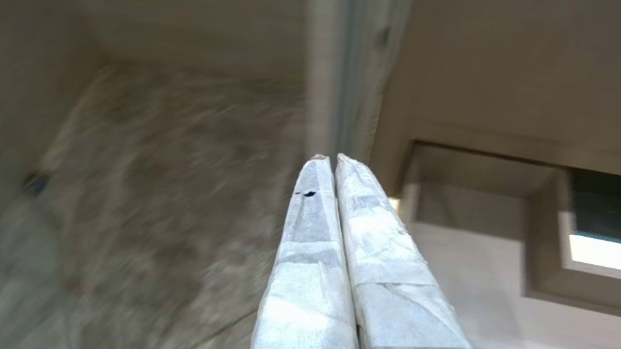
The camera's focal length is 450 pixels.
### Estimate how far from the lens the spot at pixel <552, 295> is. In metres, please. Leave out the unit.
0.800

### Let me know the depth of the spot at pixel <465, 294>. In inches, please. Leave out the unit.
31.1

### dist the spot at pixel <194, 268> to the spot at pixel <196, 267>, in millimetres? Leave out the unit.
5

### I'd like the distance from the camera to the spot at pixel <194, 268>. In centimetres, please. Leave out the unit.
100.5

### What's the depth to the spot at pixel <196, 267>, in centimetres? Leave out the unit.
100.5

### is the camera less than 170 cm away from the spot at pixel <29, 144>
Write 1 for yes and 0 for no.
1

